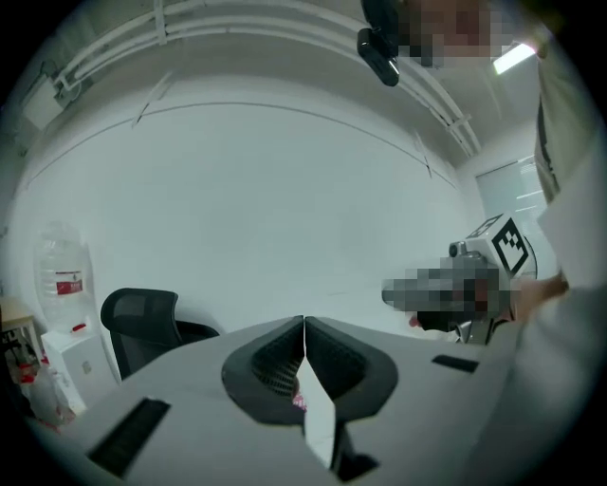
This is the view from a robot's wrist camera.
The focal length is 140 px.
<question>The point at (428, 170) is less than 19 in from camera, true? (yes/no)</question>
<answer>no</answer>
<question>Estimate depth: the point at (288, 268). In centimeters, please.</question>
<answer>61.6 cm</answer>
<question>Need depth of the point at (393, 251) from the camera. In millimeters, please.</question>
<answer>794 mm</answer>
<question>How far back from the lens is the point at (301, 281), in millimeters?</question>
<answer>622 mm</answer>
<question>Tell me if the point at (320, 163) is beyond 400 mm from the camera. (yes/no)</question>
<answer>yes</answer>
